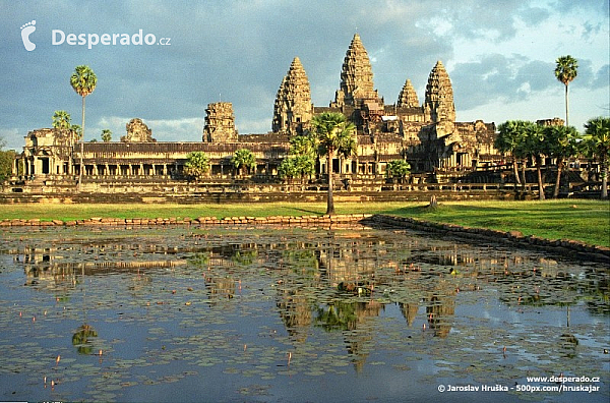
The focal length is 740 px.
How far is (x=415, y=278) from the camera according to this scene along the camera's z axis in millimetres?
19062

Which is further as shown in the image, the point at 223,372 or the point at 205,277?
the point at 205,277

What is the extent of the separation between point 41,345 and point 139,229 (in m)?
29.4

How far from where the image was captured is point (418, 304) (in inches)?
595

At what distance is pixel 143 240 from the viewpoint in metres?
32.1

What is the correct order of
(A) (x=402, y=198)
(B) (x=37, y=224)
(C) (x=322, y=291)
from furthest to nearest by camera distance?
(A) (x=402, y=198) > (B) (x=37, y=224) > (C) (x=322, y=291)

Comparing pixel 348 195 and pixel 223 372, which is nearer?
pixel 223 372

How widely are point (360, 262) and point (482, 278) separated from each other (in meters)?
4.92

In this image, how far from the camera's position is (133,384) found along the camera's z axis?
31.6 feet

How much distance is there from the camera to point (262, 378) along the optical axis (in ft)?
32.4

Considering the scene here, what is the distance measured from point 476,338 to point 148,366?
17.2ft

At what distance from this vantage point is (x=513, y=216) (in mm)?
39406

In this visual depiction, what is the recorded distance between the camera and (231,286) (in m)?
17.8

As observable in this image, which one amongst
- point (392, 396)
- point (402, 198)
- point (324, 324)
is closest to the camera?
point (392, 396)

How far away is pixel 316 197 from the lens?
72.8m

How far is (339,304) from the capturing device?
49.5ft

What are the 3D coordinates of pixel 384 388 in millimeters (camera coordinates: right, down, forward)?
(1020, 2384, 9516)

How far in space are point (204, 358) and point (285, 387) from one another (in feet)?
5.87

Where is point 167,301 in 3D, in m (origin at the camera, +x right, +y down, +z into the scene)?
(-2.88, 2.09, 15.57)

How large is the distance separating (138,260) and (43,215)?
3251 cm

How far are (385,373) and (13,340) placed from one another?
604 cm

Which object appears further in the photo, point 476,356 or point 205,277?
point 205,277

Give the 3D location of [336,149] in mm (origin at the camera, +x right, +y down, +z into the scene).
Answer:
(2464, -4160, 59156)
